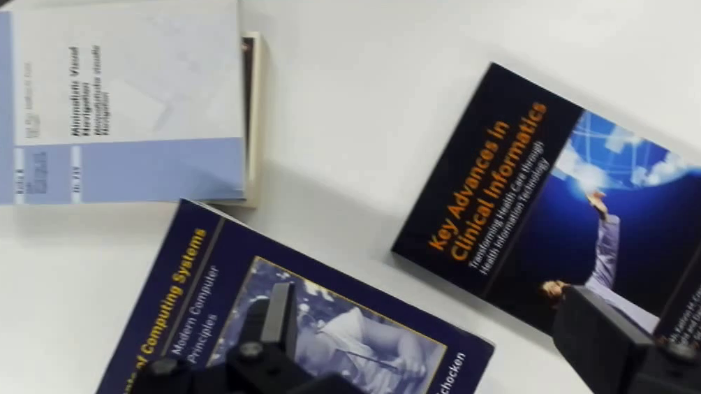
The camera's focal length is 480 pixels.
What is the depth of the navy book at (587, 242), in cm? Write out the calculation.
True span ~ 15.1 cm
Opposite edges: (542, 329), (642, 137)
Span in pixels = sqrt((642 - 542)**2 + (329 - 137)**2) = 216 px
Distance = focal length * true span / span in pixels = 480 * 15.1 / 216 = 33.6 cm
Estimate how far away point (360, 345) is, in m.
0.314
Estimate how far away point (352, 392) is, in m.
0.093
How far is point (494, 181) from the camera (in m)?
0.342
